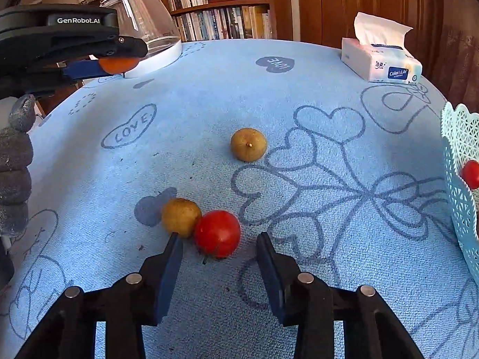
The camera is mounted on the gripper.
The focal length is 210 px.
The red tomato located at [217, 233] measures 1 in across.
